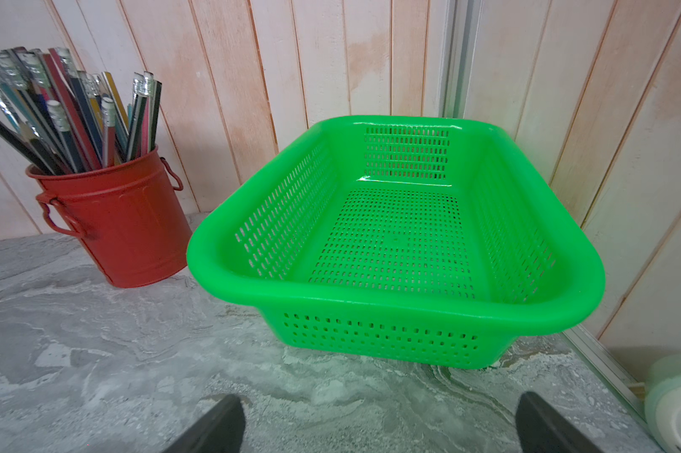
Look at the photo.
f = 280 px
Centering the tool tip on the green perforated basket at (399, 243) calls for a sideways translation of 19 mm right.
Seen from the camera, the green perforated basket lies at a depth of 348 mm.
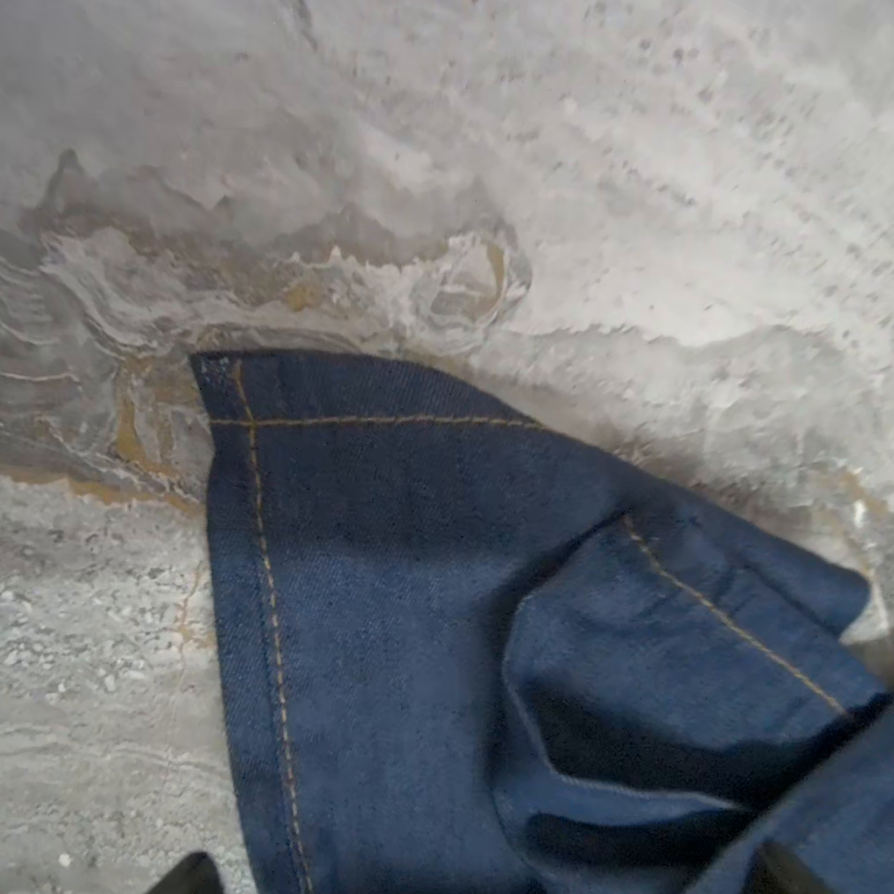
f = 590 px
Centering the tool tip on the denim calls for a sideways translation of 16 mm right.
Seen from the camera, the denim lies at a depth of 151 mm.
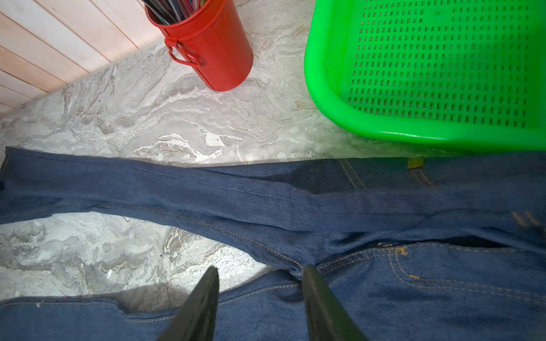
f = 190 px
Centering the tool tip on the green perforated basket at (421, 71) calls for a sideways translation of 190 mm right.
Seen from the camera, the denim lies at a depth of 185 mm.
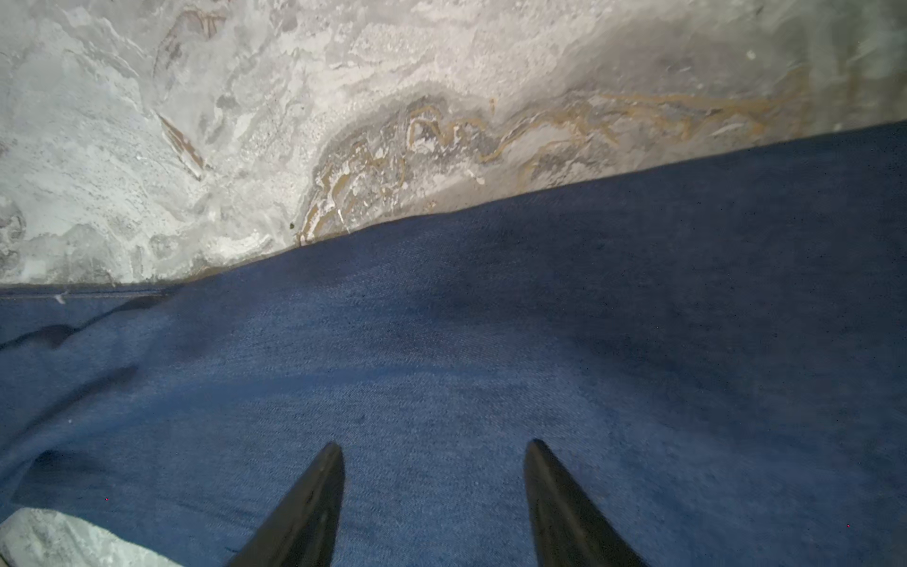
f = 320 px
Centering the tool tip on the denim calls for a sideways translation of 36 mm right.
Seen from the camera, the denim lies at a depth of 144 mm.
